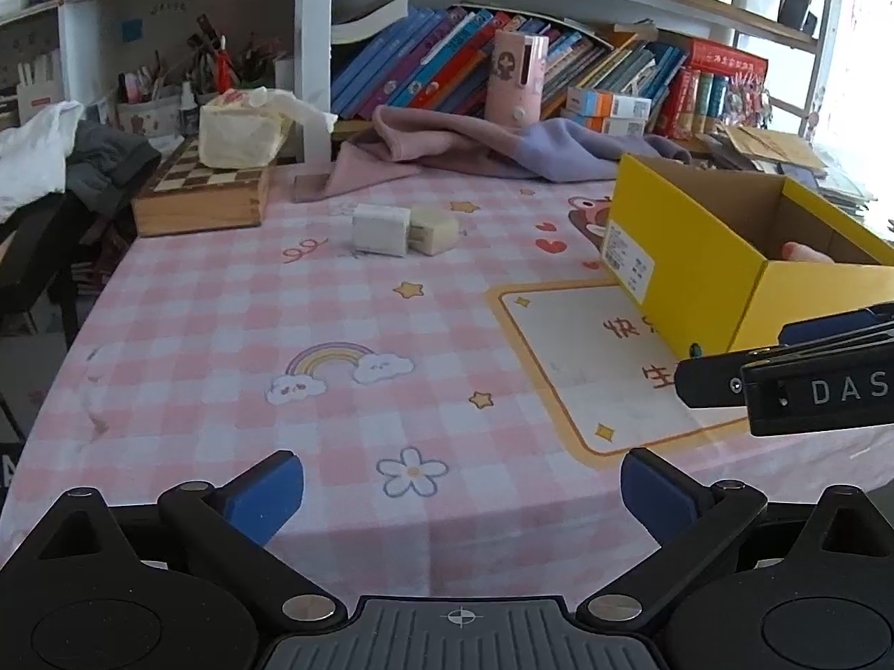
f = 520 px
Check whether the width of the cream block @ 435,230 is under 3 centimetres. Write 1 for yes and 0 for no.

0

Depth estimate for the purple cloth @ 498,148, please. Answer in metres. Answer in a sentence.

The purple cloth @ 498,148 is at a depth of 0.690 metres.

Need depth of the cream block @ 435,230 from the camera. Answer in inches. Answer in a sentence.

Relative to the camera, the cream block @ 435,230 sits at a depth of 19.6 inches.

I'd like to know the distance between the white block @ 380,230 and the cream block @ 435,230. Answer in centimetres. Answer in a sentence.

The white block @ 380,230 and the cream block @ 435,230 sit about 5.2 centimetres from each other.

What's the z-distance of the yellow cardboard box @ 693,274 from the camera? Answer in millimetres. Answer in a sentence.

In this image, the depth of the yellow cardboard box @ 693,274 is roughly 382 millimetres.

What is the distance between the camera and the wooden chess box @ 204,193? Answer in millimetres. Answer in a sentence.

The range from the camera to the wooden chess box @ 204,193 is 502 millimetres.

